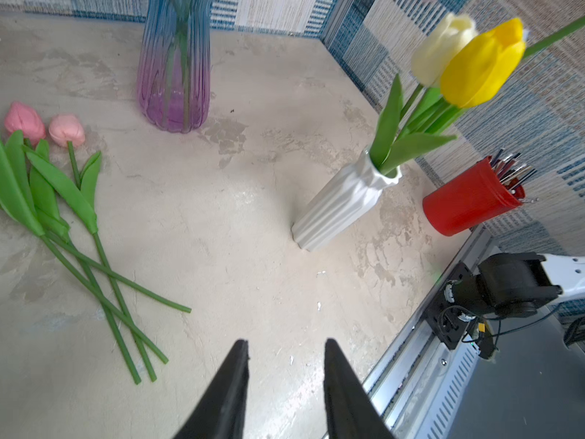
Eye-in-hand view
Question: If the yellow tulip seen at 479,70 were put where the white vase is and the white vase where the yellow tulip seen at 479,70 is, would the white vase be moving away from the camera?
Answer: no

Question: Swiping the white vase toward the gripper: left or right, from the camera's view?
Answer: left

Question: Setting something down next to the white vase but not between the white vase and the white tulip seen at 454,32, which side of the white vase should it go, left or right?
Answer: left

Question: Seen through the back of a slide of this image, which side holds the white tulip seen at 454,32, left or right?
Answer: left

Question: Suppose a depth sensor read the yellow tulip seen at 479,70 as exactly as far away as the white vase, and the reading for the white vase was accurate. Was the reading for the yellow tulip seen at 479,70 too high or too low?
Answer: too high

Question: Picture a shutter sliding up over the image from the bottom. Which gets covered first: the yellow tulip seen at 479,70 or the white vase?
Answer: the white vase

